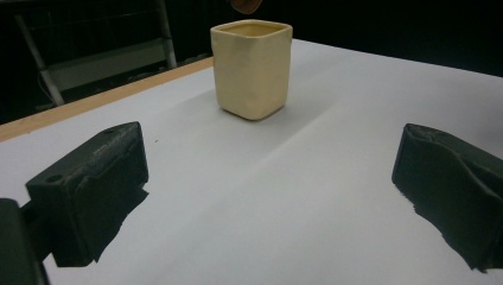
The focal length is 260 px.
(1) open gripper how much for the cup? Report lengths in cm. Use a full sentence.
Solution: For the cup, the width is 9.7 cm.
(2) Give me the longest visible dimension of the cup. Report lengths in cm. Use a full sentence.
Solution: The length of the cup is about 13.9 cm.
